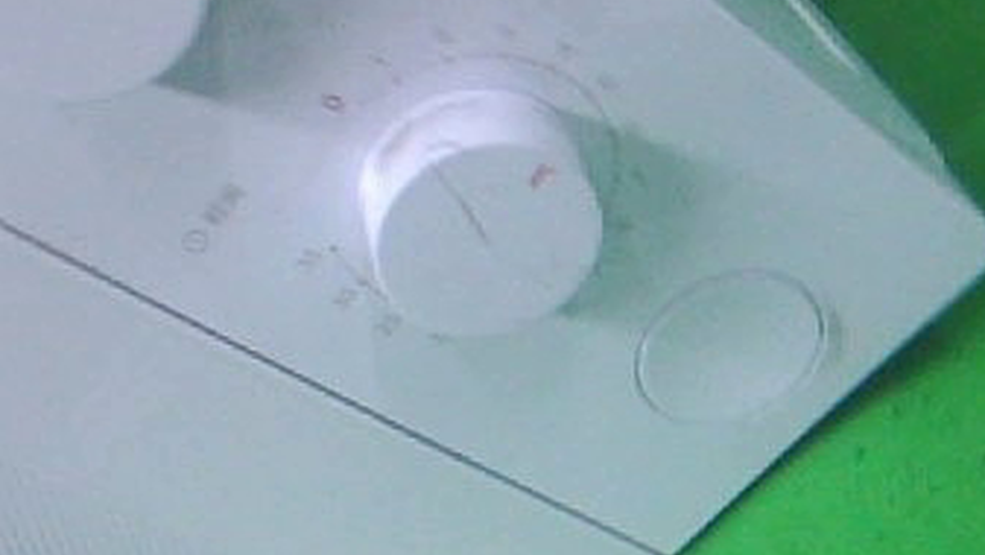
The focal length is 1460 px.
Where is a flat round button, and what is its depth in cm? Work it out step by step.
Pixel: (726, 343)
Opposite edges: (647, 400), (809, 295)
Span in pixels = √((809 - 647)² + (400 - 295)²) = 193 px
True span ≈ 3.4 cm
Depth = focal length · true span / span in pixels = 1460 · 3.4 / 193 = 25.7 cm
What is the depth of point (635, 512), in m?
0.29
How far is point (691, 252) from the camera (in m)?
0.25
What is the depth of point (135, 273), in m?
0.23
